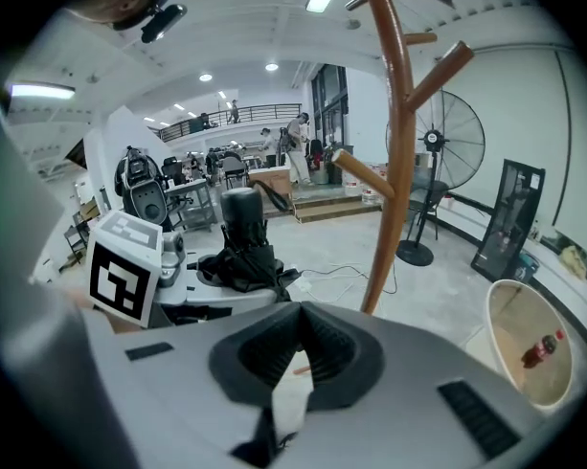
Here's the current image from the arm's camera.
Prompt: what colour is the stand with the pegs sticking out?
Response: It's an orangey brown.

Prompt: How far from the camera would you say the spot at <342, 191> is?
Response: 2.6 m

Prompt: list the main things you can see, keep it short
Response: Wooden stand, folded umbrella, marker cube, fan, bin, bottle, people

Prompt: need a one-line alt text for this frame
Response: Fisheye view from a gripper in a bright, open workshop, with a peg stand up close and people working in the background.

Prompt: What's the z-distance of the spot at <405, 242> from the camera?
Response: 1.3 m

